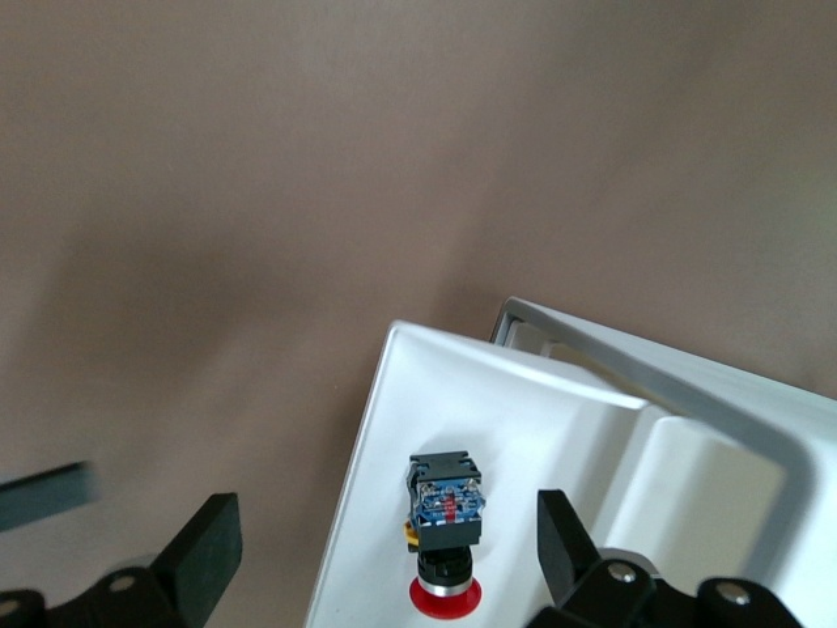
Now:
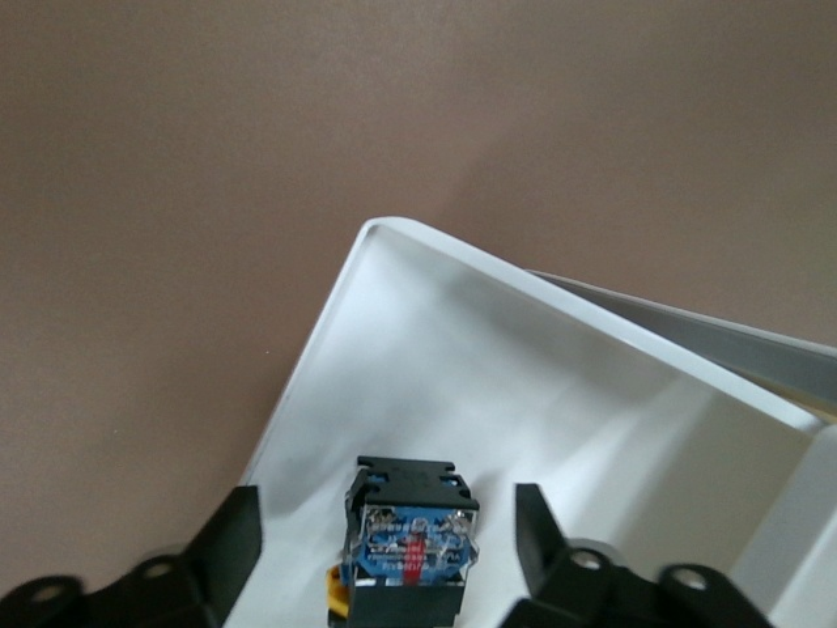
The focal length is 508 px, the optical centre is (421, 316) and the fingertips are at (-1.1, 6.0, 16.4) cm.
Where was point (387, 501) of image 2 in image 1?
[430, 479]
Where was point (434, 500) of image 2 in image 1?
[456, 475]
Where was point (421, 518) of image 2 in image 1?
[450, 486]
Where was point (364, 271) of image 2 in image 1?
[396, 354]
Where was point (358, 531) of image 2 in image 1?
[417, 498]
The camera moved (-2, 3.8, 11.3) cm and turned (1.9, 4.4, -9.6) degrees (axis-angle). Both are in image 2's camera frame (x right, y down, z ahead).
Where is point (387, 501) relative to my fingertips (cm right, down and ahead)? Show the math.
In image 1: (430, 479)
Lens distortion: small, but the point shifts too little to triangulate reliably
Depth by eye ≈ 15.0 cm
Right of the camera = (x - centre x) * depth / focal length = (387 - 421) * 15.0 / 508 = -1.0 cm
Down from the camera = (y - centre y) * depth / focal length = (501 - 316) * 15.0 / 508 = 5.5 cm
From the fingertips = (right, down, depth) - fingertips = (-1.0, 5.5, 15.0) - (-1.1, 6.0, 16.4) = (0.1, -0.5, -1.4) cm
Is that point where the fingertips would close? yes
